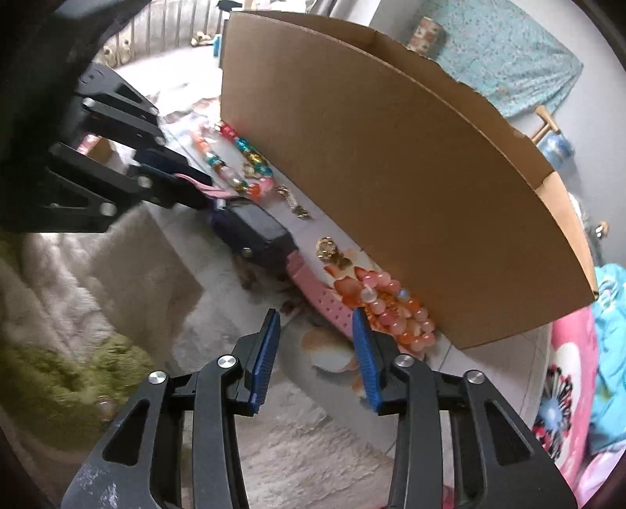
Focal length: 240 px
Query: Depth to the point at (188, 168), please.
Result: 15.0 cm
